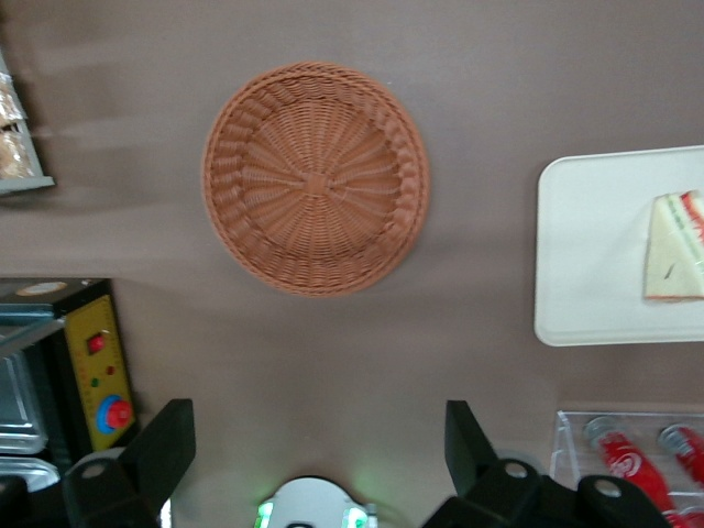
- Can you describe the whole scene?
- A round wicker basket sits near the middle, with a white tray holding a sandwich wedge to the right. A black and yellow appliance is at the lower left, and red bottles lie in a clear container at the lower right. Black gripper parts show along the bottom edge.
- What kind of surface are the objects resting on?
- They are resting on a plain, smooth greyish-brown surface.
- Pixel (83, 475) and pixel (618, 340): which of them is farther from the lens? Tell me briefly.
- For pixel (83, 475) versus pixel (618, 340), the deeper object is pixel (618, 340).
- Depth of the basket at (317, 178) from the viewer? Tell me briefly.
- The distance from the camera to the basket at (317, 178) is 576 mm.
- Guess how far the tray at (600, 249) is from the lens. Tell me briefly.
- Relative to the camera, the tray at (600, 249) sits at a depth of 576 mm.
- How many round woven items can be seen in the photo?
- There is one round woven item.
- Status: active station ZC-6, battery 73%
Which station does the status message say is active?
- Station ZC-6
